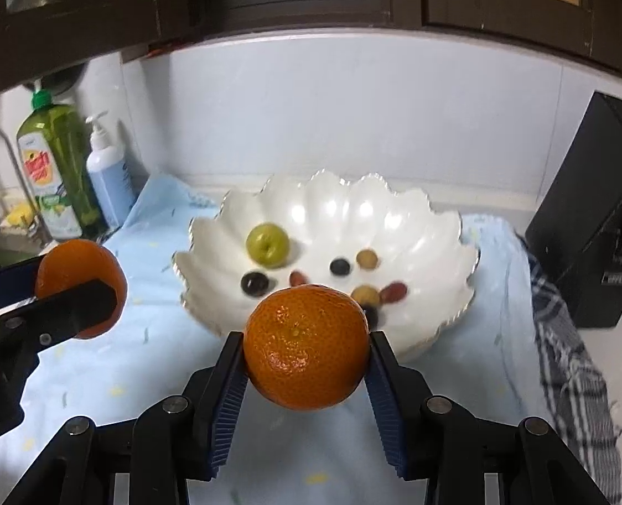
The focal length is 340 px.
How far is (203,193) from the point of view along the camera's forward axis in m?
0.477

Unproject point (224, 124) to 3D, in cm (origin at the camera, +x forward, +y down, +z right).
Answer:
(42.2, -17.0, -11.4)

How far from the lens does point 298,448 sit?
0.218 metres

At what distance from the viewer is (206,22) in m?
0.443

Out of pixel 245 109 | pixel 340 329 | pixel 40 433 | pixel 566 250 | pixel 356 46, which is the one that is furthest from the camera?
pixel 245 109

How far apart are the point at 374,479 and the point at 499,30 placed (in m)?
0.512

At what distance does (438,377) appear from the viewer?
0.256m

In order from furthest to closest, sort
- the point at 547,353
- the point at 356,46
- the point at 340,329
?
1. the point at 356,46
2. the point at 547,353
3. the point at 340,329

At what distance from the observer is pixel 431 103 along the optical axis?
36.0 centimetres

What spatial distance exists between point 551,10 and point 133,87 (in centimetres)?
60.4

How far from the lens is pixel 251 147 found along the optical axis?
43.8 centimetres

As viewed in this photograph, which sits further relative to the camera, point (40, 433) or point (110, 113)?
point (110, 113)

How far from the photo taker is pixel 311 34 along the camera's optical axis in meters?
0.338

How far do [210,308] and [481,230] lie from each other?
12.26 inches

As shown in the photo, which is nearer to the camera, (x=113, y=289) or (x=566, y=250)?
(x=113, y=289)

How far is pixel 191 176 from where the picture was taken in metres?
0.479

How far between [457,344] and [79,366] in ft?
1.198

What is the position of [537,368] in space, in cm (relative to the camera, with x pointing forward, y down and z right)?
(25.2, 10.8, 21.0)

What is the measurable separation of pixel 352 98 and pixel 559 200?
0.271 meters

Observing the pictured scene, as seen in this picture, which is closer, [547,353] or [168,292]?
[547,353]

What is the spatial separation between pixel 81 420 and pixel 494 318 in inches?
13.34

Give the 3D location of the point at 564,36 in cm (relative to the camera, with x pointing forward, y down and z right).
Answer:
(30.3, -29.8, 35.5)

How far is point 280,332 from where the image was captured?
0.102 m
